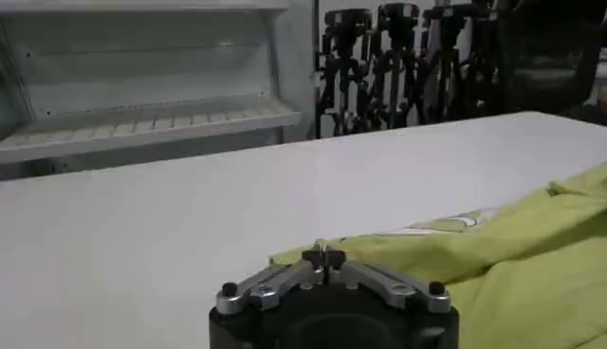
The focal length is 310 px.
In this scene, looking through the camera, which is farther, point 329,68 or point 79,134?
point 329,68

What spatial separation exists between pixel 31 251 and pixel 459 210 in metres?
0.49

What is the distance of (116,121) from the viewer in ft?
3.52

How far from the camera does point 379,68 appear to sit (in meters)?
1.25

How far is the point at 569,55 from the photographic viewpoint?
109.1 centimetres

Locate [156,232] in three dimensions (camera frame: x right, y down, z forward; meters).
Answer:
(-0.169, 0.062, 0.358)

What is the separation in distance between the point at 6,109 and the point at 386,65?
4.485 ft

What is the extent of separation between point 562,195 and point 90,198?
61.2cm

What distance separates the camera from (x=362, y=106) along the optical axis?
1186 millimetres

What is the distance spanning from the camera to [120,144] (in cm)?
93.6

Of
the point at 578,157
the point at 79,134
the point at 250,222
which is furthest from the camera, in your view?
the point at 79,134

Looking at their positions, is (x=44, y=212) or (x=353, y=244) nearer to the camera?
(x=353, y=244)

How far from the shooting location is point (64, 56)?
3.619 feet

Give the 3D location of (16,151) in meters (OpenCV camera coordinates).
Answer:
(-0.791, -0.075, 0.854)

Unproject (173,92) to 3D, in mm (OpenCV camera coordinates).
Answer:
(-536, -351, 1273)

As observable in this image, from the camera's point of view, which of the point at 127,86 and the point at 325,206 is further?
the point at 127,86

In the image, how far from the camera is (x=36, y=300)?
0.895ft

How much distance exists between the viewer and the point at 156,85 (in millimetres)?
1243

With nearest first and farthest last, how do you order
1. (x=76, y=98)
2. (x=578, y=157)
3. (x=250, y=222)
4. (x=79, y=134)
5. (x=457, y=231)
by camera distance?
(x=457, y=231)
(x=250, y=222)
(x=578, y=157)
(x=79, y=134)
(x=76, y=98)

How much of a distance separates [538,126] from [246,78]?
1069 mm

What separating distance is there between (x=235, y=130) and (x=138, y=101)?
1.626ft

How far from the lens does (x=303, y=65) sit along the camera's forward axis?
3.335ft

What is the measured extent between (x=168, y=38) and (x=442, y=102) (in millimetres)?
1205
